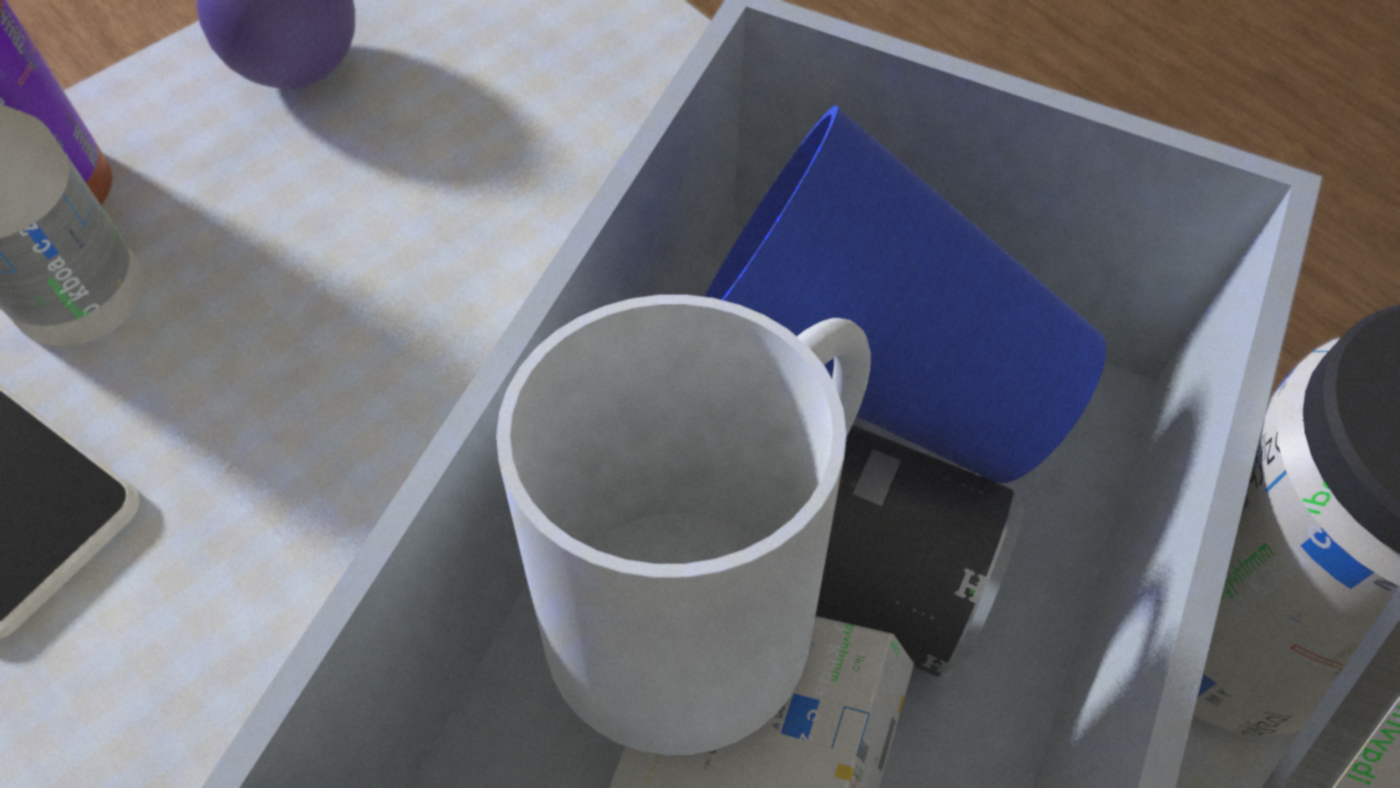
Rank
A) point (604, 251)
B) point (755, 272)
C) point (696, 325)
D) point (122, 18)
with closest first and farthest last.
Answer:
point (696, 325) < point (755, 272) < point (604, 251) < point (122, 18)

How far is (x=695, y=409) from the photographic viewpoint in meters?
0.311

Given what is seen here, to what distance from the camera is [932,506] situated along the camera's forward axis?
35.0 centimetres

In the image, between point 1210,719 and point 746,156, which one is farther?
point 746,156

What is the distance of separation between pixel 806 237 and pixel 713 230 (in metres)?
0.150

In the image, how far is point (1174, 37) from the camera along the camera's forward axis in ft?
6.250

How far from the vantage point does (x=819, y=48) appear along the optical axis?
389 millimetres

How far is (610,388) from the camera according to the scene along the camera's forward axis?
0.975ft

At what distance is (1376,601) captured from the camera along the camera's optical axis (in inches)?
11.20

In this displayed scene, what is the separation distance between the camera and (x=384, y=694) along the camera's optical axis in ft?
1.040

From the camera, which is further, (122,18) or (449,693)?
(122,18)

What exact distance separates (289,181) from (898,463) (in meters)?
0.305

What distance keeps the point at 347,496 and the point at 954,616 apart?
226 mm

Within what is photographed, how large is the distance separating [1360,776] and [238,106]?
50.0 centimetres

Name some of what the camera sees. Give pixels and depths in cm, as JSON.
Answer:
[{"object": "mug", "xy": [678, 482], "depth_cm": 34.0}]

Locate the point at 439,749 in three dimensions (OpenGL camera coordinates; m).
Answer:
(-0.086, -0.117, -0.375)

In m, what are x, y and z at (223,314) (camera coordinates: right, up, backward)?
(-0.195, 0.033, -0.465)

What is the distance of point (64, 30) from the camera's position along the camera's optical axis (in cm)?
187.3
